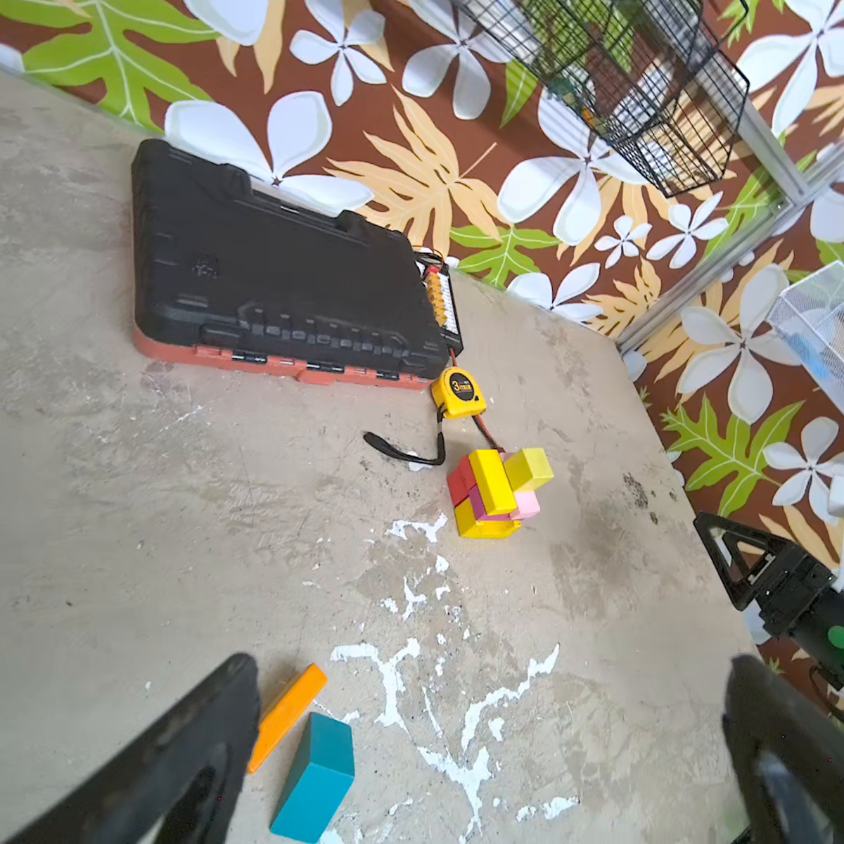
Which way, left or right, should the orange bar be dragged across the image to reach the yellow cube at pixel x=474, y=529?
Right
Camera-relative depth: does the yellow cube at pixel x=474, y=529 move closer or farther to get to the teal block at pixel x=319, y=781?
Closer
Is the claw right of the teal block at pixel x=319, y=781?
Yes
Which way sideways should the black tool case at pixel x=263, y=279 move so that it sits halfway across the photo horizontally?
Right
